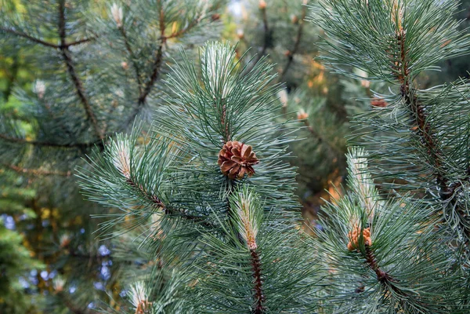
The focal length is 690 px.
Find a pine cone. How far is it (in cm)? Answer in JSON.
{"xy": [236, 159], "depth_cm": 110.7}
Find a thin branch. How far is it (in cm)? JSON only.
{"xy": [163, 206], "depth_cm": 114.1}
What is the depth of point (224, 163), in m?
1.11
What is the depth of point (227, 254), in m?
1.04
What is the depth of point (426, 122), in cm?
112.0
